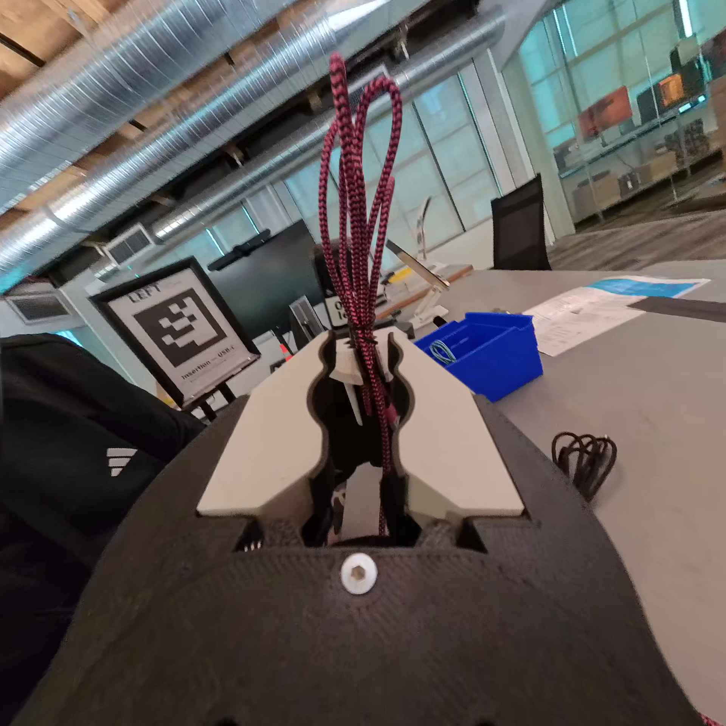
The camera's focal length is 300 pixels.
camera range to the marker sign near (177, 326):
0.76m.
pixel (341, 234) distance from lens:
0.14m.
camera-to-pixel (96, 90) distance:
2.09m.
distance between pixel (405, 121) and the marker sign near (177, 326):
5.28m.
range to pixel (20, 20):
2.05m.
